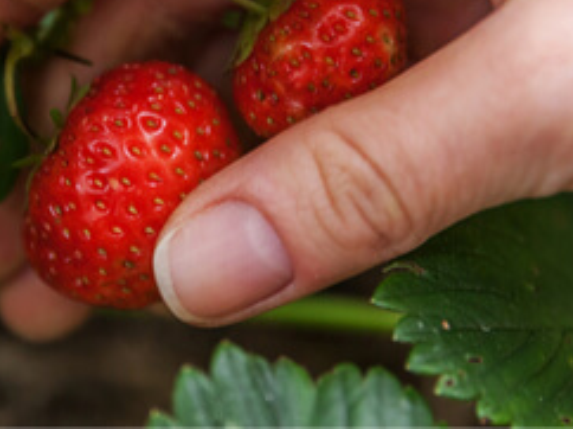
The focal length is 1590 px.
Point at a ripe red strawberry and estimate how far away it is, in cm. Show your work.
Pixel: (121, 181)
Edges: (58, 290), (185, 69)
Span in pixels = sqrt((185 - 58)^2 + (290 - 69)^2) = 255 px
Actual span: about 3.6 cm
Depth = focal length * actual span / span in pixels = 1590 * 3.6 / 255 = 22.4 cm
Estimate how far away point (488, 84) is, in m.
0.202
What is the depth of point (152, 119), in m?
0.227
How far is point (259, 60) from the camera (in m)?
0.233
